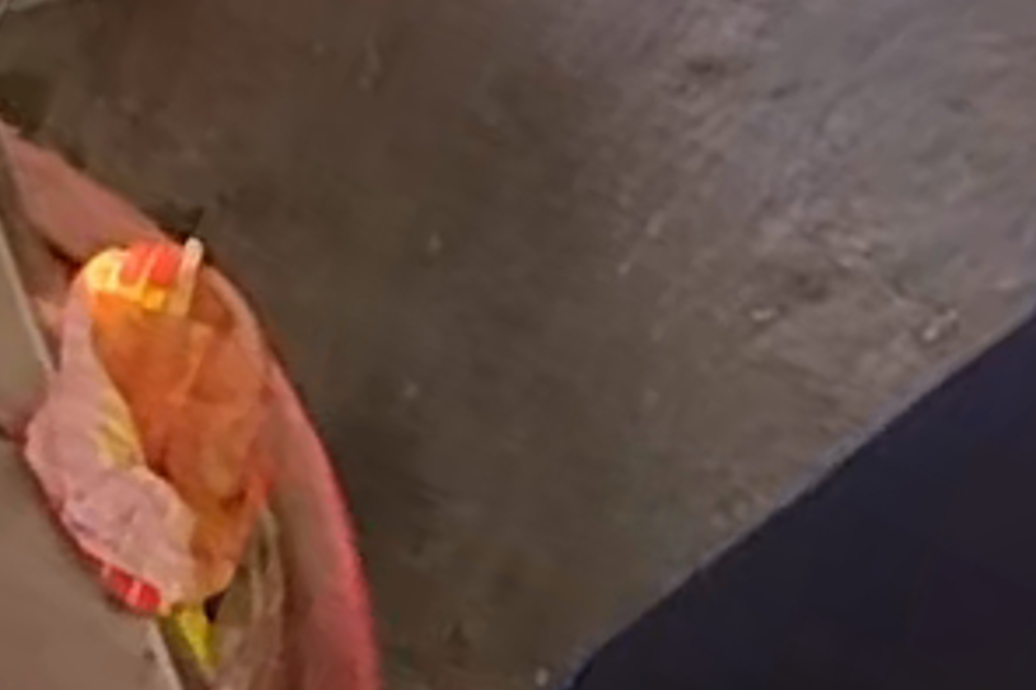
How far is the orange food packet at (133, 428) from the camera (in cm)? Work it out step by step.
Opposite edges: (157, 233), (160, 620)
Actual span ≈ 11.9 cm
Span in pixels = √((160 − 157)² + (620 − 233)²) = 387 px
Focal length ≈ 2110 px
Depth = focal length × actual span ÷ span in pixels = 2110 × 11.9 ÷ 387 = 64.9 cm
